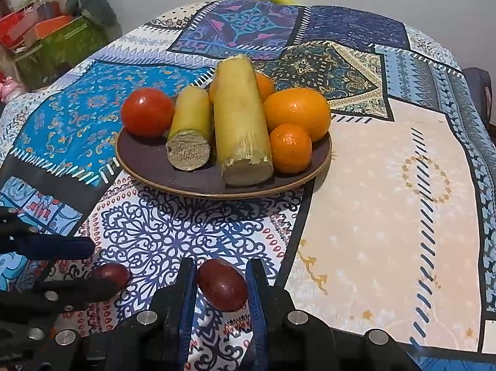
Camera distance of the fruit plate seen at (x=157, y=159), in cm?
22.6cm.

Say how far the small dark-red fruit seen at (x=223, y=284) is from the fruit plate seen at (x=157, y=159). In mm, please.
147mm.

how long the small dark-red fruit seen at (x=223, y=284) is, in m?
0.028m.

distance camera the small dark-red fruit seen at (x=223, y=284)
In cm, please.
11.1cm.

